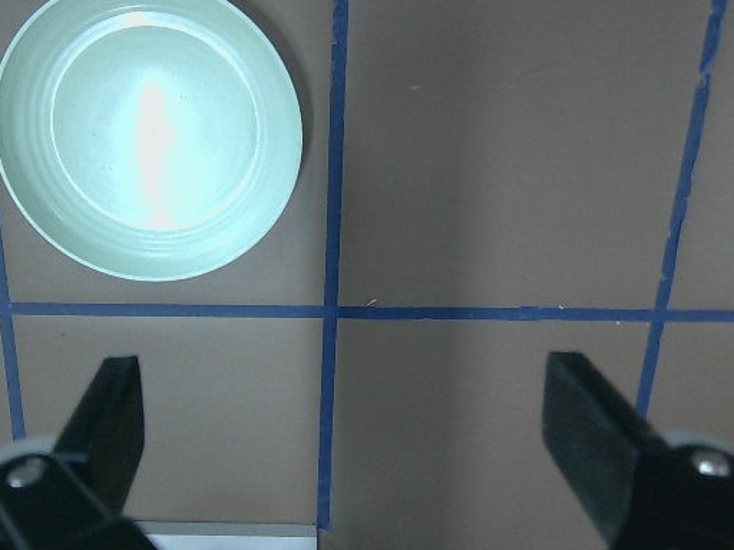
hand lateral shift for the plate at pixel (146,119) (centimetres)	left: 11.5
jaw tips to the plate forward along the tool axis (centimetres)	29.5
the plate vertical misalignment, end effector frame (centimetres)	up: 3.4
